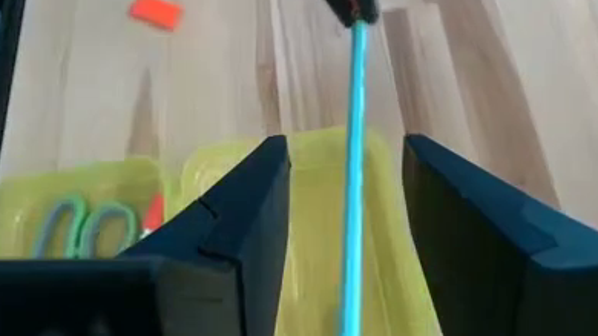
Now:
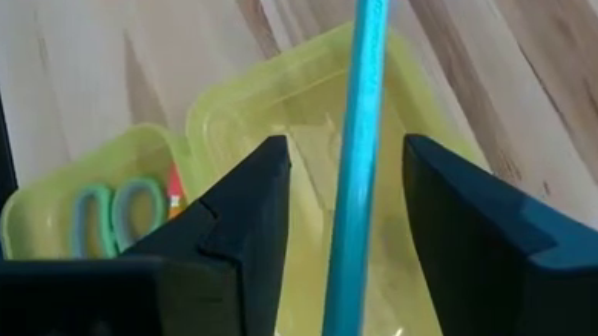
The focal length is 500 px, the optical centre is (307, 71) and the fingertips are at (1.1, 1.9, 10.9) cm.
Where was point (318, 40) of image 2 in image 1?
[317, 133]
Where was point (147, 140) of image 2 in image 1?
[139, 171]
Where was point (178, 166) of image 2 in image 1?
[165, 201]
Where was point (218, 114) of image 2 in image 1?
[213, 166]
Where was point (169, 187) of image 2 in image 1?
[145, 220]
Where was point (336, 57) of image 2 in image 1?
[329, 152]
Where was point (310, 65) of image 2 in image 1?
[305, 151]
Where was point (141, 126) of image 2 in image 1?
[139, 157]
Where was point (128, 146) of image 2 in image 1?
[117, 171]
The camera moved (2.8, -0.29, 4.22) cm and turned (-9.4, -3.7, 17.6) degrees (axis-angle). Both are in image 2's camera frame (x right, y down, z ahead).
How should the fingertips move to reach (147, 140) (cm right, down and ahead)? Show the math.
Match in image 1: (139, 171)
Lens distortion: small
With the camera's turn undone = (139, 171) rotated by (9.4, 3.7, -17.6) degrees = (202, 127)
Disparity in x = 202 - 147 = 55 px
Pixels from centre = 202 - 307 = -105 px
Depth = (focal length * move right - pixels from centre * move ahead) / disparity = (500 * 2.8 - (-105) * 4.22) / 55 = (1400 - (-443.1)) / 55 = 1843.1 / 55 = 33.5 cm
Right of the camera = (x - centre x) * depth / focal length = (147 - 307) * 33.5 / 500 = -10.7 cm
Down from the camera = (y - centre y) * depth / focal length = (140 - 71) * 33.5 / 500 = 4.6 cm
From the fingertips = (right, down, depth) - fingertips = (-10.7, 4.6, 33.5) - (1.1, 1.9, 10.9) = (-11.8, 2.7, 22.6) cm
If I closed now, would that point be between the fingertips? no
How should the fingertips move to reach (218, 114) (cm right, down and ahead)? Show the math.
Match in image 1: (213, 166)
Lens distortion: small
With the camera's turn undone = (213, 166) rotated by (9.4, 3.7, -17.6) degrees = (267, 102)
Disparity in x = 267 - 218 = 49 px
Pixels from centre = 267 - 307 = -40 px
Depth = (focal length * move right - pixels from centre * move ahead) / disparity = (500 * 2.8 - (-40) * 4.22) / 49 = (1400 - (-168.8)) / 49 = 1568.8 / 49 = 32.0 cm
Right of the camera = (x - centre x) * depth / focal length = (218 - 307) * 32.0 / 500 = -5.7 cm
Down from the camera = (y - centre y) * depth / focal length = (114 - 71) * 32.0 / 500 = 2.8 cm
From the fingertips = (right, down, depth) - fingertips = (-5.7, 2.8, 32.0) - (1.1, 1.9, 10.9) = (-6.8, 0.9, 21.1) cm
If I closed now, would that point be between the fingertips? no
